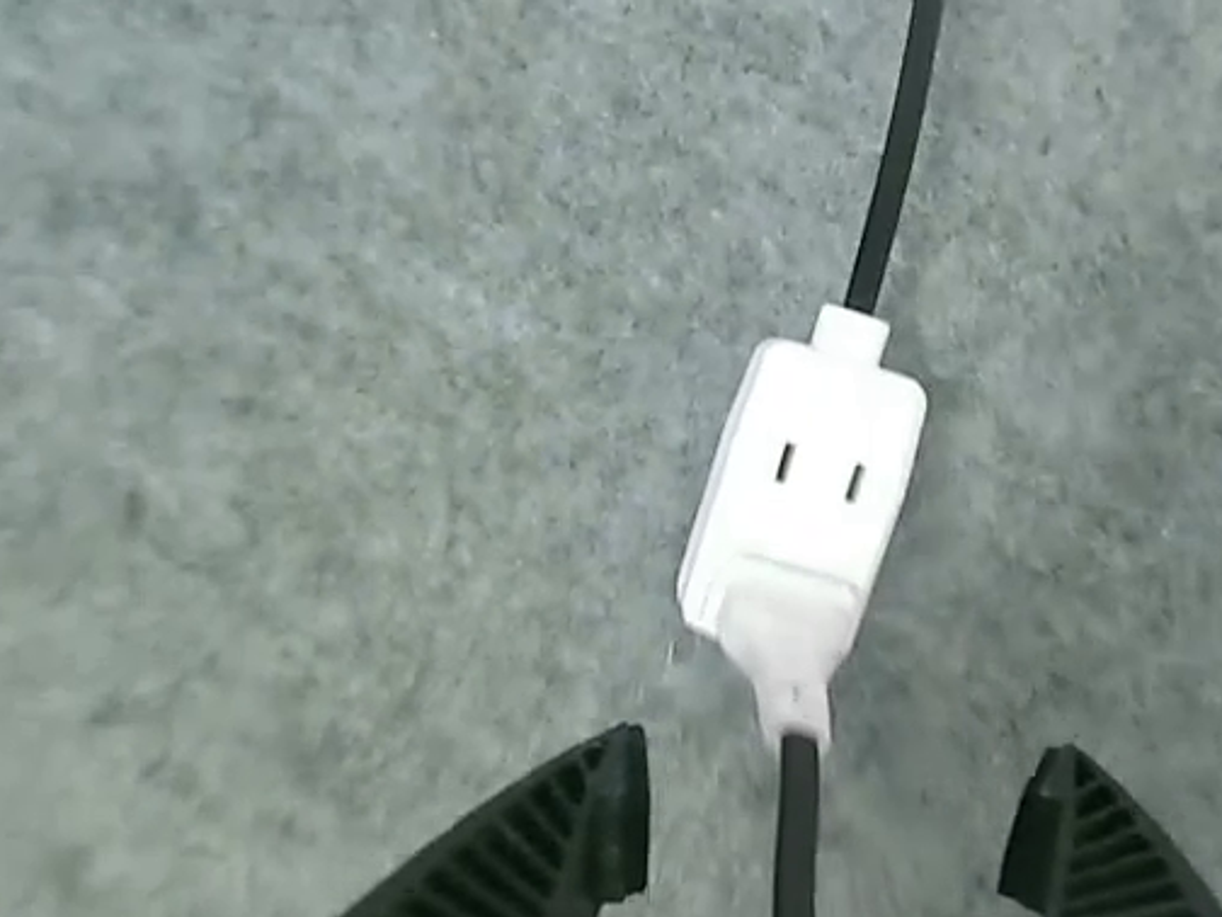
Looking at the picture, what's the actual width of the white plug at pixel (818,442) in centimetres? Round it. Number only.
3
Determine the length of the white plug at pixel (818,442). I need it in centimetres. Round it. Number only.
6
